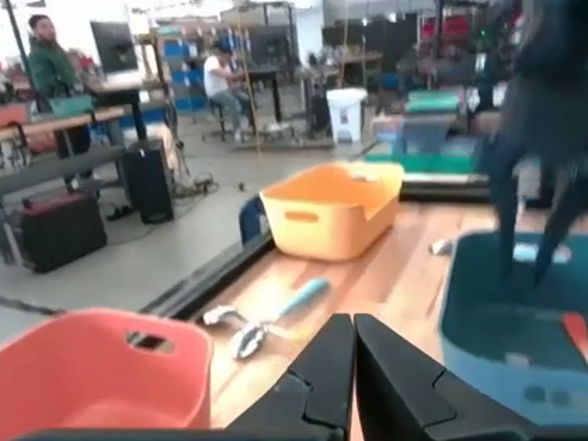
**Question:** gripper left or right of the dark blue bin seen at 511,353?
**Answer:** Left

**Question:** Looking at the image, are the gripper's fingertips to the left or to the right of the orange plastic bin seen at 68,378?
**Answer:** Right

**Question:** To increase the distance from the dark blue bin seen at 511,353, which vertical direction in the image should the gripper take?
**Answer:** Up

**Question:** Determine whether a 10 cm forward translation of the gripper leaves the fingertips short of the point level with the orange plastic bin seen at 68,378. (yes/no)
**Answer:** Yes

